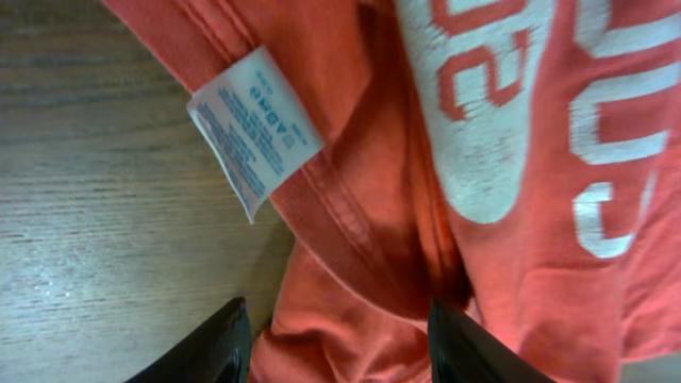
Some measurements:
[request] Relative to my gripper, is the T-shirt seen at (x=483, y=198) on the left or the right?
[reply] The answer is right.
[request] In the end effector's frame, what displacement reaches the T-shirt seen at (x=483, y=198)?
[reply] Move 0.043 m to the right, 0.025 m up and 0.021 m forward.
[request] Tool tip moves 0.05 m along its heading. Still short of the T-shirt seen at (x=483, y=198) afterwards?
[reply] no
